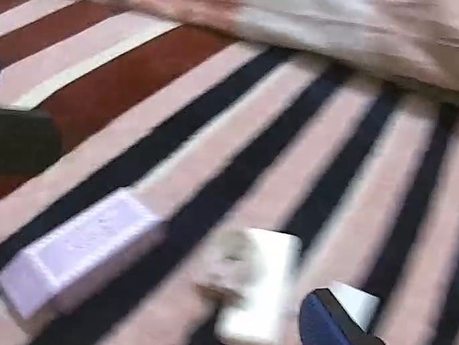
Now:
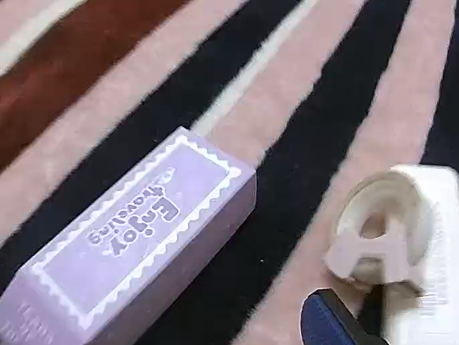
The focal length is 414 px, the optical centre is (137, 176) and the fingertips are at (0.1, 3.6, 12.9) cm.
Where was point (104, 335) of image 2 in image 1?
[63, 294]
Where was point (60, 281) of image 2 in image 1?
[43, 259]
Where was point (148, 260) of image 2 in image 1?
[95, 256]
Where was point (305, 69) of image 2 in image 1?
[213, 158]
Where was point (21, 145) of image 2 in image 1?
[24, 178]
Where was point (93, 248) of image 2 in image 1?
[64, 245]
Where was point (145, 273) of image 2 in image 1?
[93, 263]
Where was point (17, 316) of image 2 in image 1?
[14, 277]
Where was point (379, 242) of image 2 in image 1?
[228, 269]
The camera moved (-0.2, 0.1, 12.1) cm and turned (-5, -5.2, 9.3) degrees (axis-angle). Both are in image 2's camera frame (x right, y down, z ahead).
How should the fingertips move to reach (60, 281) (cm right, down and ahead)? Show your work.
Match in image 1: (43, 259)
Lens distortion: small
Without the rotation = (43, 259) rotated by (5, 5.2, -9.3) degrees = (94, 232)
Shift in y = 232 - 281 = -49 px
Pixels from centre = 232 - 176 = 56 px
Depth = (focal length × move down - pixels from centre × move ahead) / shift = (414 × 0.1 - 56 × 12.1) / (-49) = (41.4 - 677.6) / (-49) = -636.2 / (-49) = 13.0 cm
Right of the camera = (x - centre x) × depth / focal length = (60 - 137) × 13.0 / 414 = -2.4 cm
Down from the camera = (y - centre y) × depth / focal length = (281 - 176) × 13.0 / 414 = 3.3 cm
From the fingertips = (right, down, depth) - fingertips = (-2.4, 3.3, 13.0) - (0.1, 3.6, 12.9) = (-2.5, -0.3, 0.1) cm
Would closing now pinch that exact spot? maybe
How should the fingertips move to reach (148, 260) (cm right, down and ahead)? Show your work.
Match in image 1: (95, 256)
Lens distortion: small
Without the rotation = (95, 256) rotated by (5, 5.2, -9.3) degrees = (143, 222)
Shift in y = 222 - 260 = -38 px
Pixels from centre = 222 - 176 = 46 px
Depth = (focal length × move down - pixels from centre × move ahead) / shift = (414 × 0.1 - 46 × 12.1) / (-38) = (41.4 - 556.6) / (-38) = -515.2 / (-38) = 13.6 cm
Right of the camera = (x - centre x) × depth / focal length = (148 - 137) × 13.6 / 414 = 0.4 cm
Down from the camera = (y - centre y) × depth / focal length = (260 - 176) × 13.6 / 414 = 2.8 cm
From the fingertips = (right, down, depth) - fingertips = (0.4, 2.8, 13.6) - (0.1, 3.6, 12.9) = (0.3, -0.8, 0.7) cm
Would closing now pinch that exact spot? maybe
